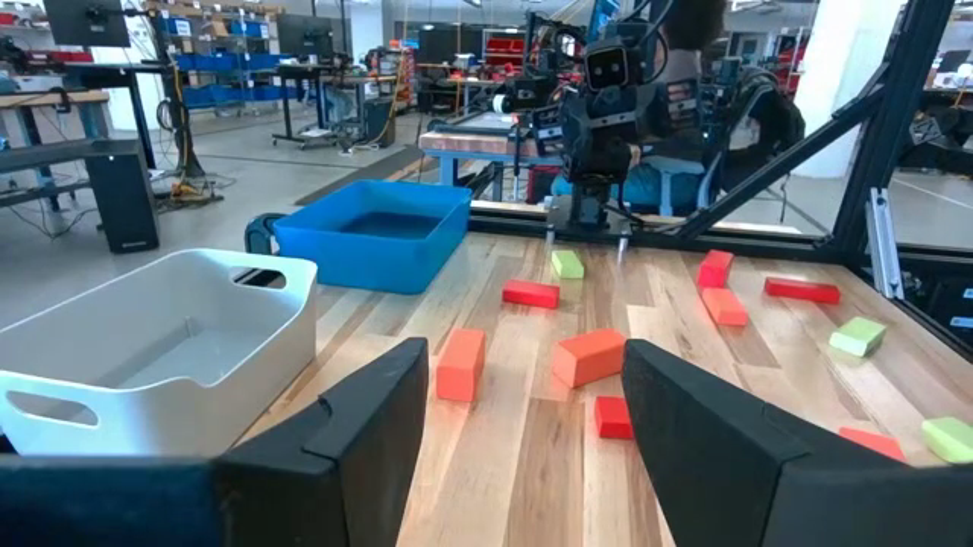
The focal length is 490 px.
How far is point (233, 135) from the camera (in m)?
5.246
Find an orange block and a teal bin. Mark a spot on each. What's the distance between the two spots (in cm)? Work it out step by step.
Orange block: pixel (589, 351), depth ~ 40.3 cm
Teal bin: pixel (411, 215), depth ~ 78.1 cm
Offset across the image ~ 26.1 cm
Depth offset = 78.1 - 40.3 = 37.8 cm
Total distance = sqrt(offset across the image**2 + depth offset**2) = sqrt(26.1**2 + 37.8**2) = 45.9 cm
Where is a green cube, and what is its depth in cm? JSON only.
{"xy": [856, 339], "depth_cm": 46.4}
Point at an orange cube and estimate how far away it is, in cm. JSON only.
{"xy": [727, 312], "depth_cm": 51.6}
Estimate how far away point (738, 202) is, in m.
0.686
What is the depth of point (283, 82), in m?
4.242
